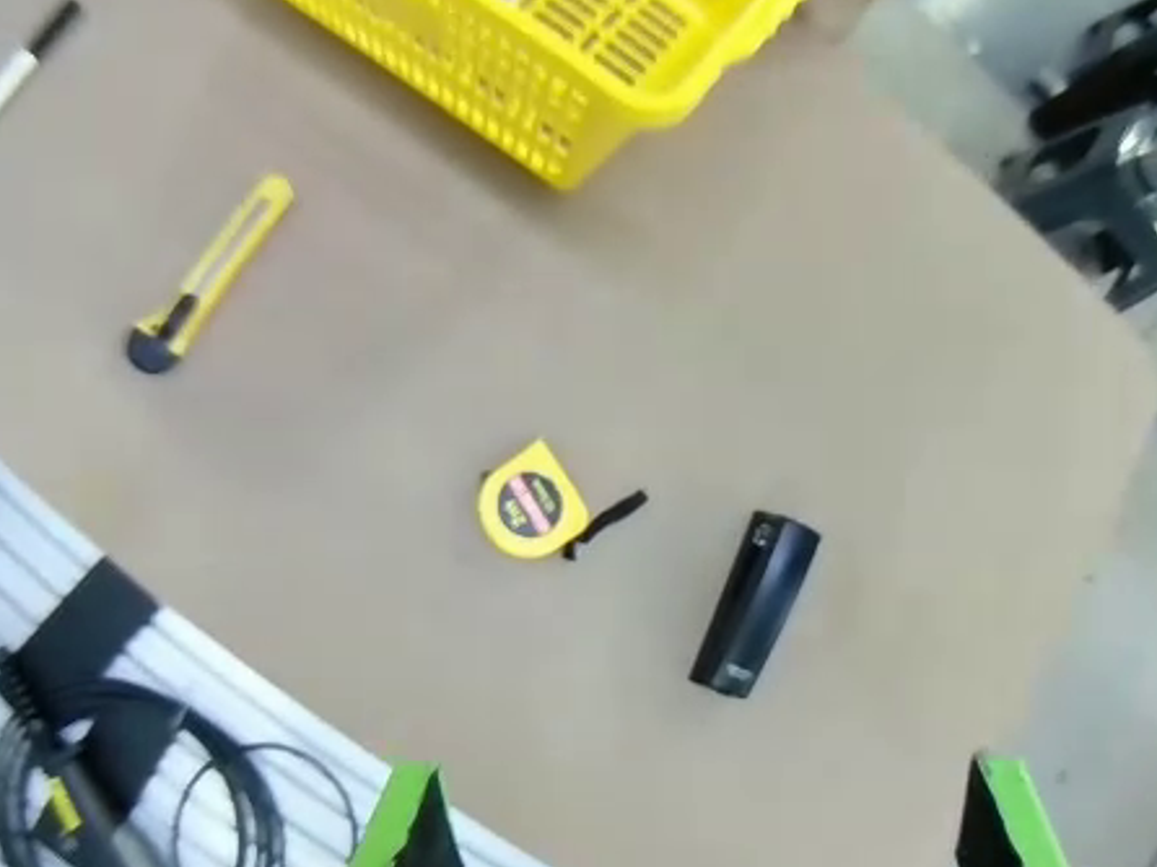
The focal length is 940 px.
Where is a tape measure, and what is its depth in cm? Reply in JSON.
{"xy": [530, 504], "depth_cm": 54.9}
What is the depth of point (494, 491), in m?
0.540
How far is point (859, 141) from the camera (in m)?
0.667
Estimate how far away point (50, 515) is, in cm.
58.5
